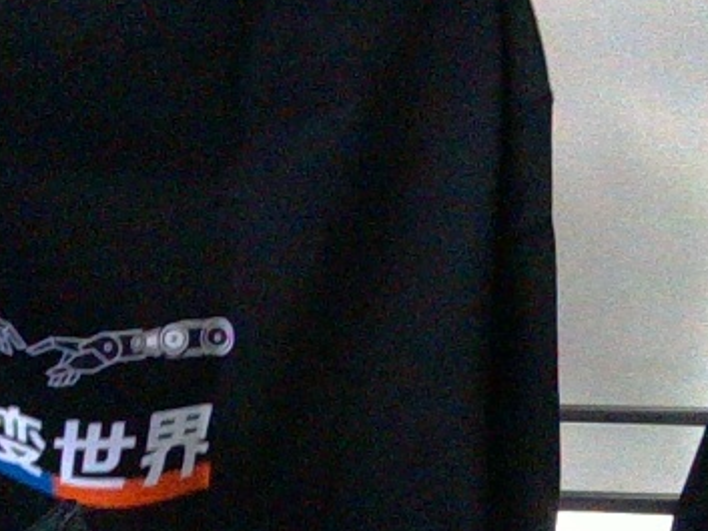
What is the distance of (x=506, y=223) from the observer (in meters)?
0.33

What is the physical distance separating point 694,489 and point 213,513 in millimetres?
656

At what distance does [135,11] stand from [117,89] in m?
0.03

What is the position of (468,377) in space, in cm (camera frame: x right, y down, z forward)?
(4.9, 4.9, 34.5)

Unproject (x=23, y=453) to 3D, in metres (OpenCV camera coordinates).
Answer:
(-0.151, 0.086, 0.353)

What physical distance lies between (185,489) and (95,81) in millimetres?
194

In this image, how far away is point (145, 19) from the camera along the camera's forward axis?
0.869 feet

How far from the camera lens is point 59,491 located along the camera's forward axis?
1.178ft

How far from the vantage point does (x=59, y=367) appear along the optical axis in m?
0.34

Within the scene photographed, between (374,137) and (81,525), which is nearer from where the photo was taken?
(81,525)

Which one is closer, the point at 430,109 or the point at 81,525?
the point at 81,525

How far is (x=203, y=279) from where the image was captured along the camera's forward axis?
33.4 centimetres

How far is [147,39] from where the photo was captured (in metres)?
0.27

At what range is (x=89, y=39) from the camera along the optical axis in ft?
0.87

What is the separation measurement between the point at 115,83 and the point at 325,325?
130 millimetres

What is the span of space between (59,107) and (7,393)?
5.49 inches

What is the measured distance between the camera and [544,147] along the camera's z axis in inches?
12.35

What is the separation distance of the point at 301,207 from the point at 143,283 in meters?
0.08

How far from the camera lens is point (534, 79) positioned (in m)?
0.30

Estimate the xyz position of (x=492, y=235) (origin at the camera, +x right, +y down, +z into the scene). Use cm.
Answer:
(5.6, -1.2, 32.6)

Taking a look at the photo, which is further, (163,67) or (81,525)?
(163,67)
